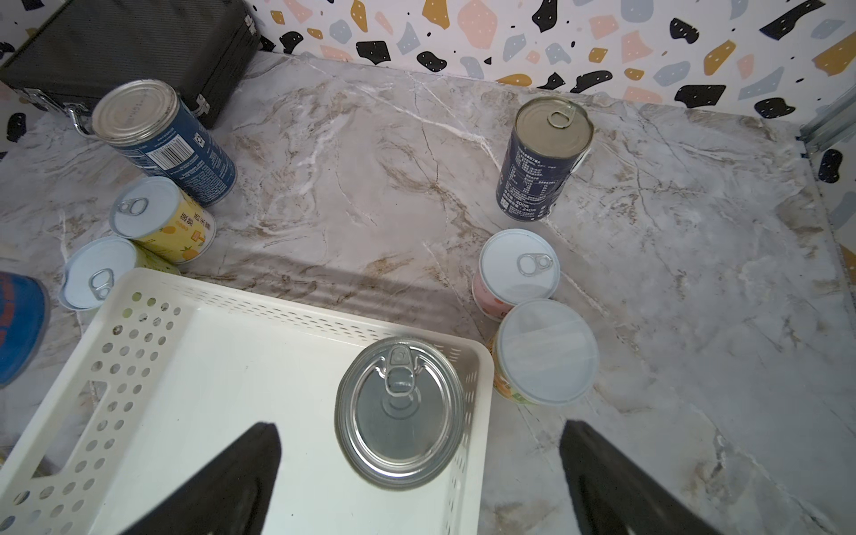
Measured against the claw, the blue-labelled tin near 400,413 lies left.
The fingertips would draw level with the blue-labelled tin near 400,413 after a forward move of 7.3 cm.
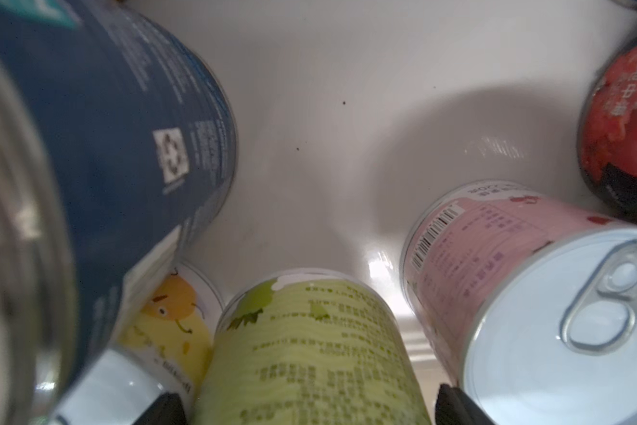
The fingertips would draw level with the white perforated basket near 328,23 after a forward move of 7.3 cm.
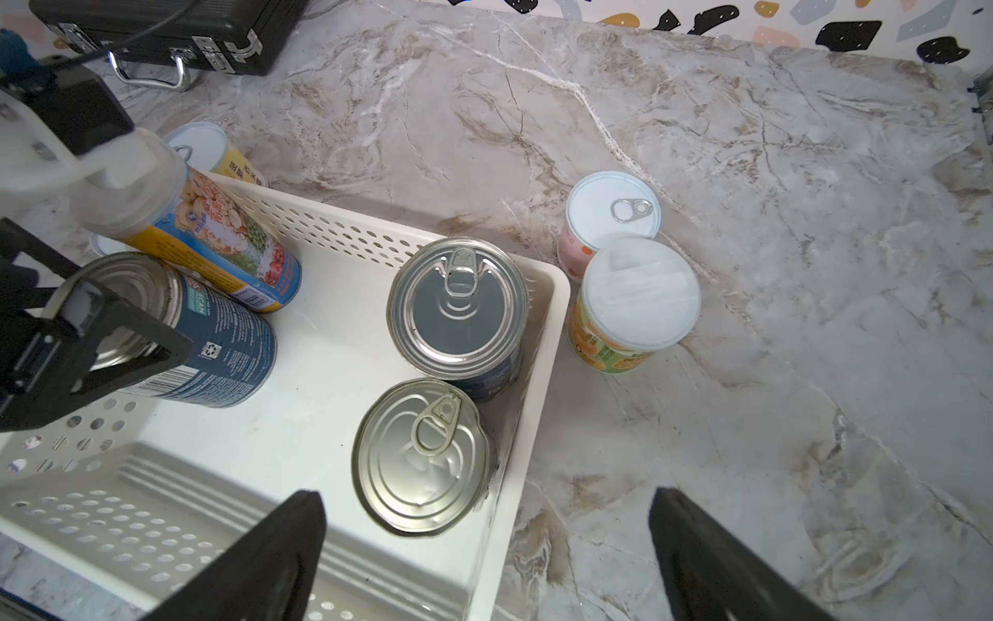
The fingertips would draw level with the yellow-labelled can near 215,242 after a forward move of 18.4 cm.
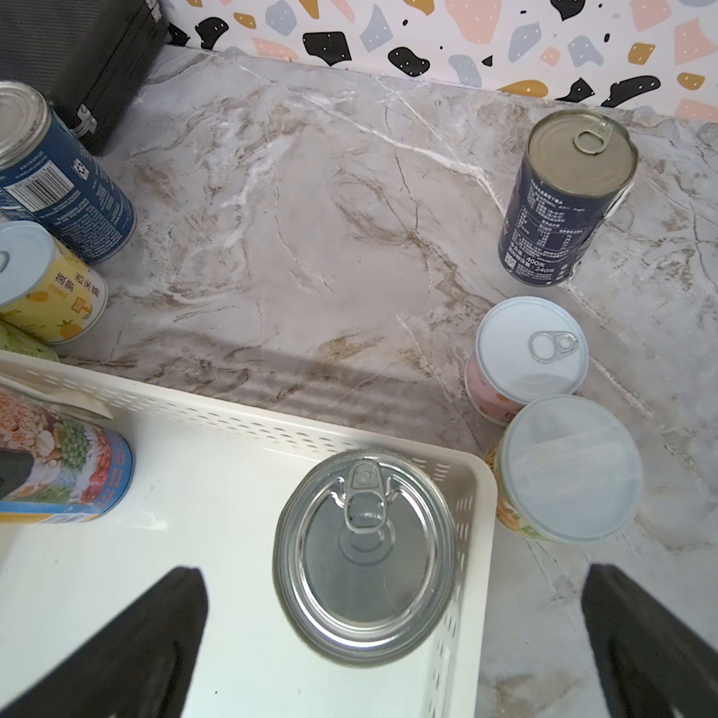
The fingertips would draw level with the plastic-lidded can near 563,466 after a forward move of 11.1 cm.
